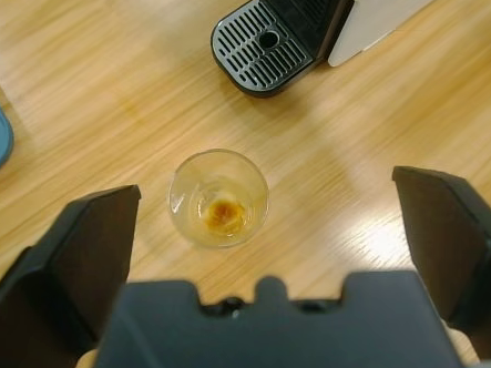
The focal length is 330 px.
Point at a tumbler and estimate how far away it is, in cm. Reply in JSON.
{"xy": [218, 197], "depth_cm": 31.4}
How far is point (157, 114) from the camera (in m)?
0.319
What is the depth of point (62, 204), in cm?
29.9
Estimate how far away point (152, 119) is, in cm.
31.8
